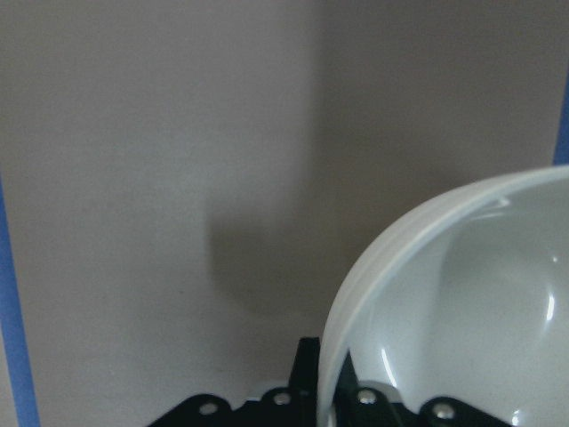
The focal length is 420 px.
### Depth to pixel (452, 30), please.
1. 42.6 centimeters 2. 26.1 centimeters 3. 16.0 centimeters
3

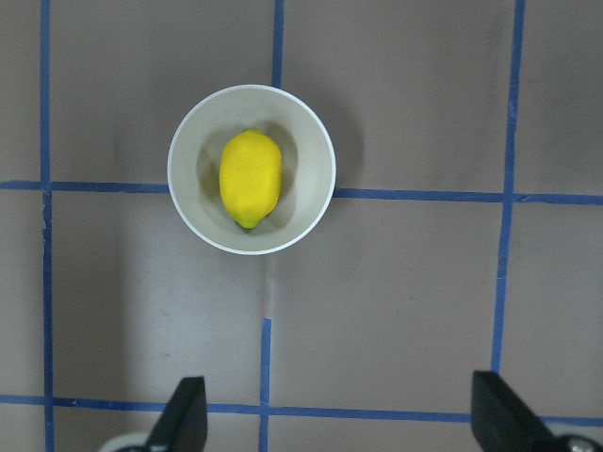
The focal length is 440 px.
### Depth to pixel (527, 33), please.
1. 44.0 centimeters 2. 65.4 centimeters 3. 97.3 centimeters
1

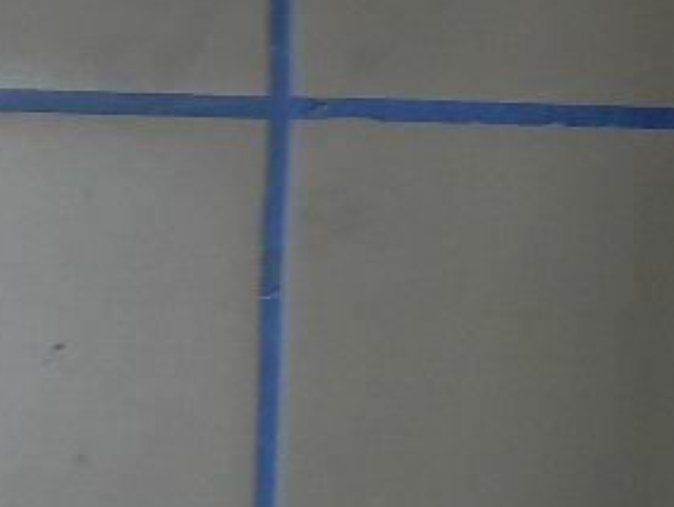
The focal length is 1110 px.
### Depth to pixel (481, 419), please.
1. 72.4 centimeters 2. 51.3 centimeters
2

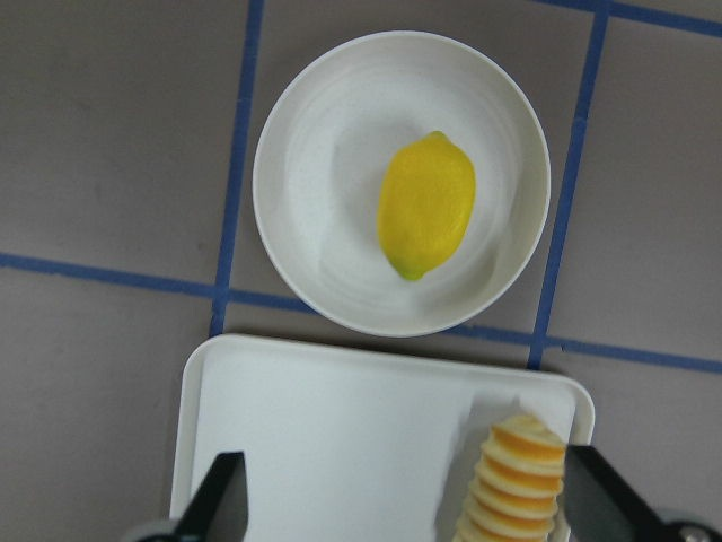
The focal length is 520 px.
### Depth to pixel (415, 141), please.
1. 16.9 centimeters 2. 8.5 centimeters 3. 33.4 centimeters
3

